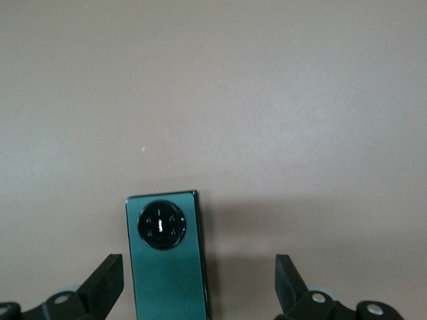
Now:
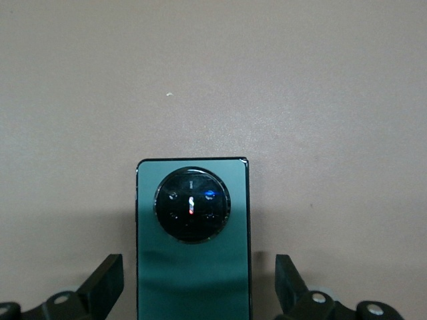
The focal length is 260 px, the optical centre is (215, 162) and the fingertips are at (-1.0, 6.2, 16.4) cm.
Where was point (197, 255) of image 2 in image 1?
[167, 258]
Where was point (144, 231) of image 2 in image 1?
[133, 244]
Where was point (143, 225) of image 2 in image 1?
[132, 240]
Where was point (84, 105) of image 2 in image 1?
[88, 161]
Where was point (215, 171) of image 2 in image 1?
[175, 202]
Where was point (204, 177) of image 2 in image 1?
[167, 206]
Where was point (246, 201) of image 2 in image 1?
[196, 220]
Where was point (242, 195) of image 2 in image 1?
[193, 217]
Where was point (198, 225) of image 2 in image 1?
[165, 238]
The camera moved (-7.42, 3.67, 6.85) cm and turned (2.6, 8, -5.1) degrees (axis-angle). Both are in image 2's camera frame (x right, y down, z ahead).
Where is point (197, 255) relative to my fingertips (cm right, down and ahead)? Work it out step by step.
Match in image 1: (167, 258)
Lens distortion: small
Without the rotation = (167, 258) rotated by (-2.6, -8, 5.1) degrees = (117, 269)
Parallax in x = 117 − 197 = -80 px
Pixels from centre = 117 − 215 = -98 px
Depth = (focal length × move right − pixels from centre × move ahead) ÷ parallax = (260 × (-7.42) − (-98) × 6.85) ÷ (-80) = (-1929.2 − (-671.3)) ÷ (-80) = -1257.9 ÷ (-80) = 15.7 cm
Right of the camera = (x − centre x) × depth ÷ focal length = (197 − 215) × 15.7 ÷ 260 = -1.1 cm
Down from the camera = (y − centre y) × depth ÷ focal length = (255 − 162) × 15.7 ÷ 260 = 5.6 cm
From the fingertips = (right, down, depth) − fingertips = (-1.1, 5.6, 15.7) − (-1.0, 6.2, 16.4) = (-0.1, -0.6, -0.7) cm
If I closed now, would that point be between the fingertips? yes
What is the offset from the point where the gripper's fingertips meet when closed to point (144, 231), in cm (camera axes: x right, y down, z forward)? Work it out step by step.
Match in image 1: (133, 244)
Lens distortion: small
Without the rotation = (133, 244) rotated by (-2.6, -8, 5.1) degrees = (81, 253)
Parallax in x = 81 − 144 = -63 px
Pixels from centre = 81 − 215 = -134 px
Depth = (focal length × move right − pixels from centre × move ahead) ÷ parallax = (260 × (-7.42) − (-134) × 6.85) ÷ (-63) = (-1929.2 − (-917.9)) ÷ (-63) = -1011.3 ÷ (-63) = 16.1 cm
Right of the camera = (x − centre x) × depth ÷ focal length = (144 − 215) × 16.1 ÷ 260 = -4.4 cm
Down from the camera = (y − centre y) × depth ÷ focal length = (231 − 162) × 16.1 ÷ 260 = 4.3 cm
From the fingertips = (right, down, depth) − fingertips = (-4.4, 4.3, 16.1) − (-1.0, 6.2, 16.4) = (-3.4, -1.9, -0.3) cm
If I closed now, would that point be between the fingertips? no
